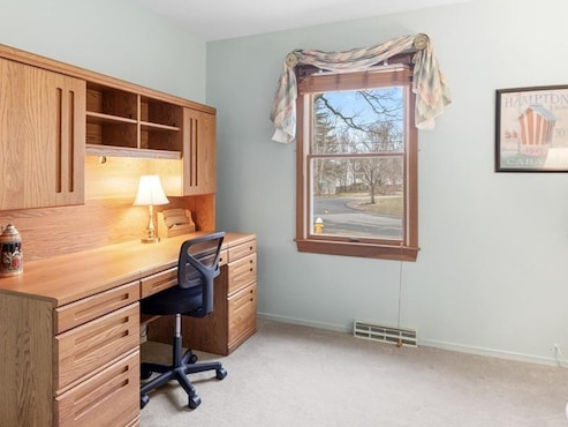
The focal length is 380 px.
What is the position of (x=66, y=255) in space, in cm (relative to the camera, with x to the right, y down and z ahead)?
(-134, 26, 241)

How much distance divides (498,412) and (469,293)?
92 centimetres

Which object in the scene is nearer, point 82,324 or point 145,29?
point 82,324

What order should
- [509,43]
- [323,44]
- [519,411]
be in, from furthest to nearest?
[323,44], [509,43], [519,411]

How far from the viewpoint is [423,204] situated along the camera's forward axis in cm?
287

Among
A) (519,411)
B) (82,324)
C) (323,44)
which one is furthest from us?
(323,44)

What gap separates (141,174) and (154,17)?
1263 mm

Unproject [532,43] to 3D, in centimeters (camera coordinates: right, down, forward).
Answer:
(174, -118, 253)

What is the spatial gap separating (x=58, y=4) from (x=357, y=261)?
2692 mm

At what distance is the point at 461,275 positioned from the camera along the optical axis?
2783 mm

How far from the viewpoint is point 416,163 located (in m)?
2.86

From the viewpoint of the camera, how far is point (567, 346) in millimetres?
2515

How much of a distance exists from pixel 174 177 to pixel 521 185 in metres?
2.58

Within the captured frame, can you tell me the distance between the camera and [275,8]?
2913 mm

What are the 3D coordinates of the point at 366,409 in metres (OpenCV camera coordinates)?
(0.47, 1.11, 2.11)

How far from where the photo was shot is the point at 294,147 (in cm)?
329

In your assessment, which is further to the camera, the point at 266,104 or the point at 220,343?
the point at 266,104

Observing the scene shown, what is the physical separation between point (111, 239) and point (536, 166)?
10.0 ft

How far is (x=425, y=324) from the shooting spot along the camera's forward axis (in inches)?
115

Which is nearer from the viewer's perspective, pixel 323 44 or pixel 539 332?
pixel 539 332

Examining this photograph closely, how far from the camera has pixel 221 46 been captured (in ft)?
11.7

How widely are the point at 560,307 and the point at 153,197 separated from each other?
9.83ft

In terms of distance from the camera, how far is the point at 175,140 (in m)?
2.94
